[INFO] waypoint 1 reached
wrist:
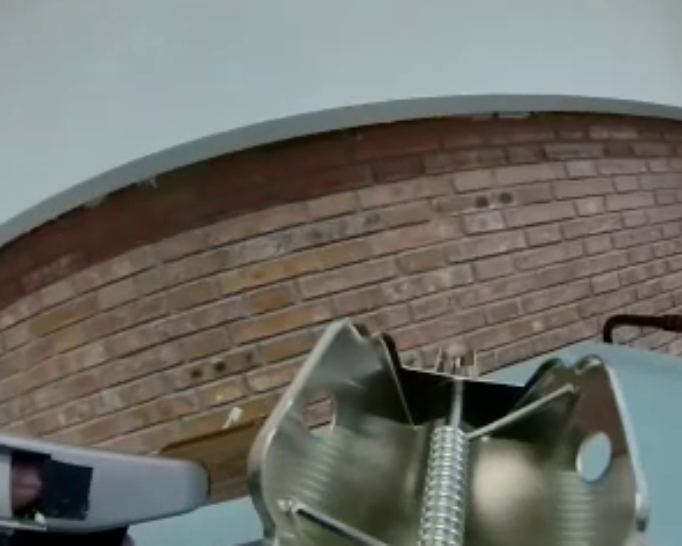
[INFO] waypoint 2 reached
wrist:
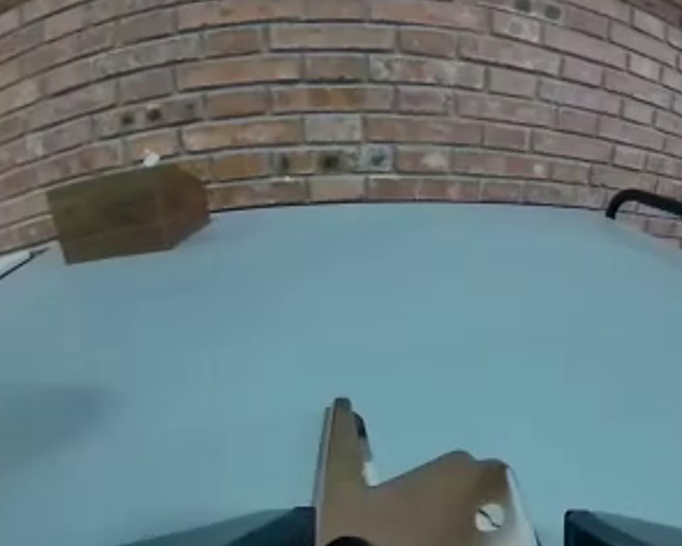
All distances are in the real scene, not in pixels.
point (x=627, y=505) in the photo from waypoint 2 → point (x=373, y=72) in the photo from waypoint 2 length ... 712 millimetres.
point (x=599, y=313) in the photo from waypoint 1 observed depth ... 775 millimetres.
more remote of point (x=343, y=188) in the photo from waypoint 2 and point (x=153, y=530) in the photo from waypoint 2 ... Point (x=343, y=188) in the photo from waypoint 2.
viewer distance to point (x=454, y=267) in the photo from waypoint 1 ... 788 millimetres.
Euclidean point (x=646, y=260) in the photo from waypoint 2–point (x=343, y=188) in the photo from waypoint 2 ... 541 millimetres.
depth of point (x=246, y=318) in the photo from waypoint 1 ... 775 millimetres.
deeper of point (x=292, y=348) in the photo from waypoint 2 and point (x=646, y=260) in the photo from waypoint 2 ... Point (x=646, y=260) in the photo from waypoint 2.
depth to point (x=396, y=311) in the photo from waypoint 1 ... 778 millimetres.
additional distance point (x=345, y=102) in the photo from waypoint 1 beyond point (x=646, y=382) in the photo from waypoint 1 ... 261 millimetres.
